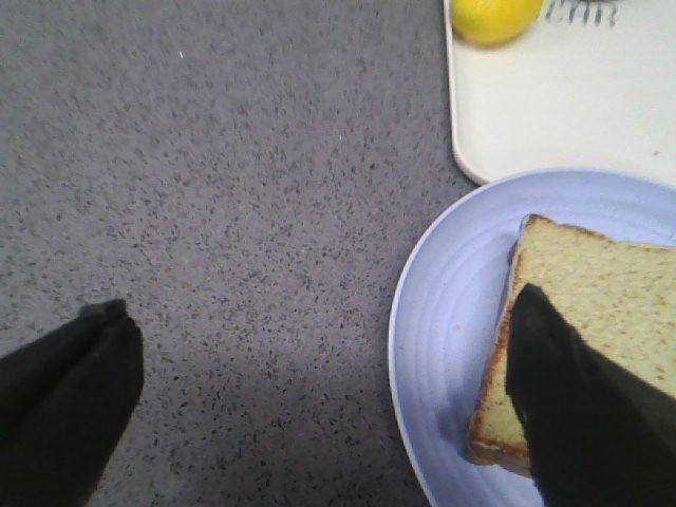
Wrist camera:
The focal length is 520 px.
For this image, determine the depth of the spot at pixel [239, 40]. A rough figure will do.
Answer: 38cm
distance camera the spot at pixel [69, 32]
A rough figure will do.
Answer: 38cm
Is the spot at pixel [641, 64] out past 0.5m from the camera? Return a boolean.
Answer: false
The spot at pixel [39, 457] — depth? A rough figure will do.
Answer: 7cm
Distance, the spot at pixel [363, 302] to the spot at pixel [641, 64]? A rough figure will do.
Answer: 28cm
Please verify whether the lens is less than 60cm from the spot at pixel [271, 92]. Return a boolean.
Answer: true
